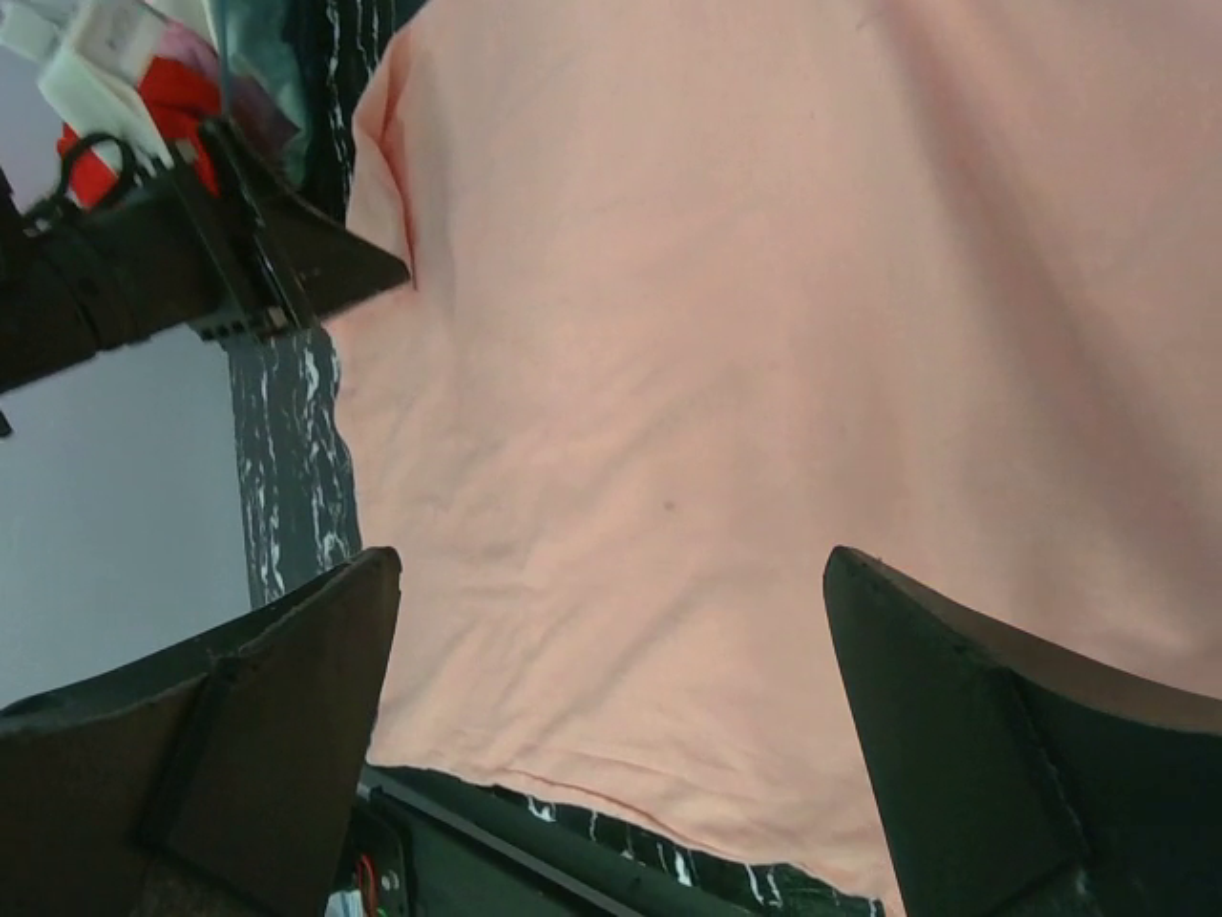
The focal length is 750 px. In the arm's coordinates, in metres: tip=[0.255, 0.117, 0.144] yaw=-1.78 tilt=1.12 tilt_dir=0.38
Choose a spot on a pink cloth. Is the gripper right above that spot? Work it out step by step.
Pink cloth: pixel (791, 277)
Going straight down, the gripper lands at: (920, 519)
Error right in the image ≈ -0.046 m
Error up in the image ≈ 0.082 m
Image right, in the arm's axes = (cos(yaw), sin(yaw)) = (cos(-1.78), sin(-1.78)) = (-0.208, -0.978)
Image up, in the arm's axes = (-sin(yaw), cos(yaw)) = (0.978, -0.208)
Move = error right × image right + error up × image up = -0.046 × (-0.208, -0.978) + 0.082 × (0.978, -0.208) = (0.090, 0.028) m
New position = tip + move = (0.255, 0.117) + (0.090, 0.028) = (0.345, 0.145) m
Distance to move = √(0.090² + 0.028²) = 0.094 m
Lined up (within 0.02 m)? 0.094 ≥ 0.02, so no
